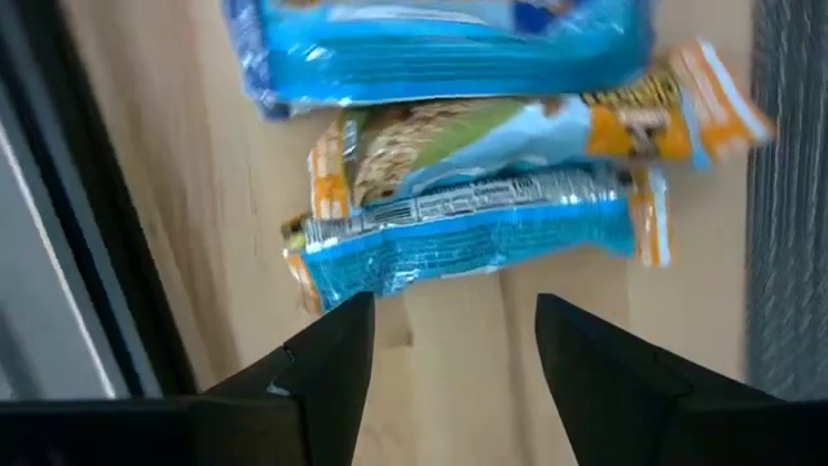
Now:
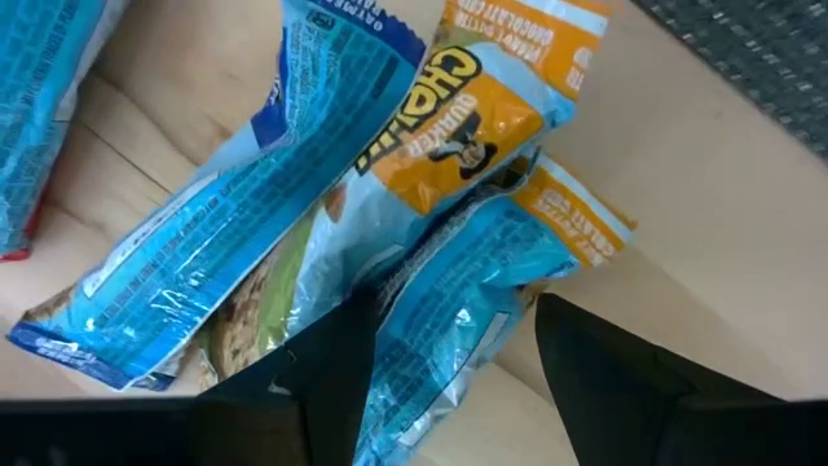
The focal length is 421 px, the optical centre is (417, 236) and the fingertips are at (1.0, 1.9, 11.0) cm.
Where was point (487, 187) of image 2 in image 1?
[614, 173]
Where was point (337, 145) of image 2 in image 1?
[574, 74]
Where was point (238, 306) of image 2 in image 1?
[418, 115]
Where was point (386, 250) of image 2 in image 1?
[537, 156]
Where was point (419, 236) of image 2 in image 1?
[560, 163]
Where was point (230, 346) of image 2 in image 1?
[391, 136]
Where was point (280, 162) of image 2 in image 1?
[538, 55]
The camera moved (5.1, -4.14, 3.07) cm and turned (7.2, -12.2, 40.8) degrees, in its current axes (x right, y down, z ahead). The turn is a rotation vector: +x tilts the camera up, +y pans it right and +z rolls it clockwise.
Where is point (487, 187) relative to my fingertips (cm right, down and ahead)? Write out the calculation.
Match in image 1: (614, 173)
Lens distortion: small
Corrected for the turn = (614, 173) rotated by (-7.2, 12.2, -40.8) degrees = (637, 64)
Shift in x = 637 - 487 = 150 px
Pixels from centre = 637 - 417 = 220 px
Depth = (focal length * move right - pixels from centre * move ahead) / shift = (421 * 5.1 - 220 * 3.07) / 150 = (2147.1 - 675.4) / 150 = 1471.7 / 150 = 9.8 cm
Right of the camera = (x - centre x) * depth / focal length = (487 - 417) * 9.8 / 421 = 1.6 cm
Down from the camera = (y - centre y) * depth / focal length = (187 - 236) * 9.8 / 421 = -1.1 cm
From the fingertips = (right, down, depth) - fingertips = (1.6, -1.1, 9.8) - (1.0, 1.9, 11.0) = (0.6, -3.0, -1.2) cm
Between the fingers? no
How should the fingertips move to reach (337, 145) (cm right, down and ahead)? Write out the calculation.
Match in image 1: (574, 74)
Lens distortion: small
Corrected for the turn = (574, 74) rotated by (-7.2, 12.2, -40.8) degrees = (531, 26)
Shift in x = 531 - 337 = 194 px
Pixels from centre = 531 - 417 = 114 px
Depth = (focal length * move right - pixels from centre * move ahead) / shift = (421 * 5.1 - 114 * 3.07) / 194 = (2147.1 - 349.98) / 194 = 1797.12 / 194 = 9.3 cm
Right of the camera = (x - centre x) * depth / focal length = (337 - 417) * 9.3 / 421 = -1.8 cm
Down from the camera = (y - centre y) * depth / focal length = (145 - 236) * 9.3 / 421 = -2.0 cm
From the fingertips = (right, down, depth) - fingertips = (-1.8, -2.0, 9.3) - (1.0, 1.9, 11.0) = (-2.8, -3.9, -1.7) cm
Between the fingers? no
